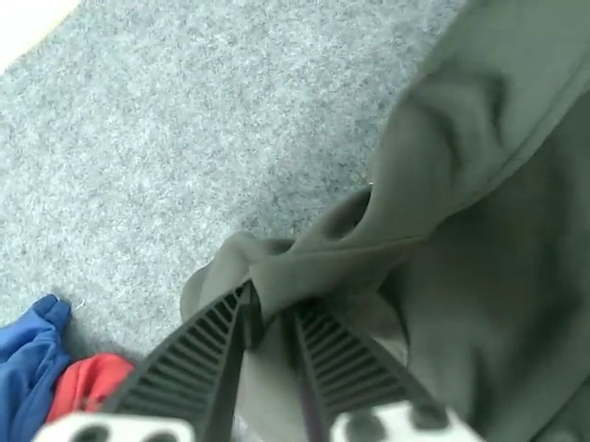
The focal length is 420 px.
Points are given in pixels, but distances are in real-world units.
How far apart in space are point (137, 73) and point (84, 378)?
19.2 centimetres

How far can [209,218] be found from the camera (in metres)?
0.250

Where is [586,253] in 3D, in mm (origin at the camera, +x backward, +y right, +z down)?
(-155, 109, 12)

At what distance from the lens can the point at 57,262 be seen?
28.0 cm

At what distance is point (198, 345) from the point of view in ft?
0.326

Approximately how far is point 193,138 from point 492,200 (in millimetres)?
175

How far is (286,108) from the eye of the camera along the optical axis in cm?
24.2

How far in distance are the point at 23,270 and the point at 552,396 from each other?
0.314 metres

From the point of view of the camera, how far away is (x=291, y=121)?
0.240 m

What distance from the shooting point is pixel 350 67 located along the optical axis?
23.3cm

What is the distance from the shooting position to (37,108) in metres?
0.297

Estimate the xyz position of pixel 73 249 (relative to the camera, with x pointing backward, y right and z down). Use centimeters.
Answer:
(-27.7, -14.6, 1.8)

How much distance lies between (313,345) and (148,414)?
40 millimetres

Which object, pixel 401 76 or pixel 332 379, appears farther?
pixel 401 76

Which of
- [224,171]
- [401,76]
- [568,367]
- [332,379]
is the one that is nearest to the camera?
[332,379]

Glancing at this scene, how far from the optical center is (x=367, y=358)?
3.72 inches

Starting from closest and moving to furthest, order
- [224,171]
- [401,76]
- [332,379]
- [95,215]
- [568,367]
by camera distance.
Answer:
[332,379], [568,367], [401,76], [224,171], [95,215]

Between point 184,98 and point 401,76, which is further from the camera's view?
point 184,98

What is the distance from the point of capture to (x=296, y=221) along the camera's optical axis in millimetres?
234

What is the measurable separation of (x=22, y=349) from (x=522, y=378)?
0.862 ft

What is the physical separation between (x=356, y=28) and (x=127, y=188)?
0.170m

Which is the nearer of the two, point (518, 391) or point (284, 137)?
point (518, 391)

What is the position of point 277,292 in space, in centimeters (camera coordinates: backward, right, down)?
(-12.1, -0.4, 2.1)
